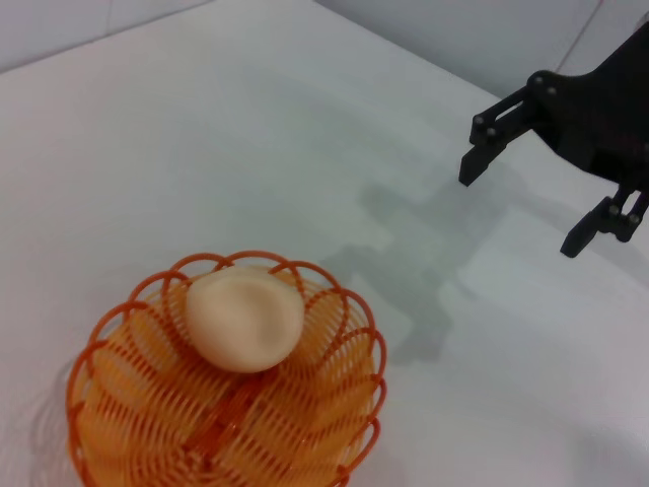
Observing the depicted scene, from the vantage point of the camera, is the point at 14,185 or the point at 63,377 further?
the point at 14,185

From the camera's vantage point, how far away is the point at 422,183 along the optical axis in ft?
1.958

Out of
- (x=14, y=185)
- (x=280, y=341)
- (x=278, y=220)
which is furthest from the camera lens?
(x=278, y=220)

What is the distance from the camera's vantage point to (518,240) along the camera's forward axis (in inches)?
22.83

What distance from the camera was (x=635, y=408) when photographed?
0.460 metres

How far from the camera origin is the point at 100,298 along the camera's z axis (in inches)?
13.99

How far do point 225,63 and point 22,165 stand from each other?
0.901 feet

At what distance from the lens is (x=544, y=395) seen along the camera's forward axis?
43.3 cm

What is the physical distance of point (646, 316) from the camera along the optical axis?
56.3cm

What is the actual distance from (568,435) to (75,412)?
31.4 cm

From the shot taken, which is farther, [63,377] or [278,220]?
[278,220]

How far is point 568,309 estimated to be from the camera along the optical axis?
0.525 metres

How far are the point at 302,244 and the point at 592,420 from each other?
0.780ft

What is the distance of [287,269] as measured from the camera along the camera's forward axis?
384 mm

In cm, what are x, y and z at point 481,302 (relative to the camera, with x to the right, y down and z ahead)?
(12.8, 4.4, 48.6)

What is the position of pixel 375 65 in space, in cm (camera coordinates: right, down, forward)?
(7.3, -22.8, 77.9)

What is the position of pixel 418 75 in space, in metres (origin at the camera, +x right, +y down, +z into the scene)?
(0.130, -0.222, 0.806)

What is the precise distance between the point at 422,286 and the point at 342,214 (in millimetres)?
89

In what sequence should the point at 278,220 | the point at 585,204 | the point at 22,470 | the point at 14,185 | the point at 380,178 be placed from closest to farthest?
the point at 22,470 → the point at 14,185 → the point at 278,220 → the point at 380,178 → the point at 585,204

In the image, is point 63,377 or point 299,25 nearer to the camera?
point 63,377

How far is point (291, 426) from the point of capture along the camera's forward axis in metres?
0.315

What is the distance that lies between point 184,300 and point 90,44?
33.6 centimetres

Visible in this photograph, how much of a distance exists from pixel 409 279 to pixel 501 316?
79 millimetres
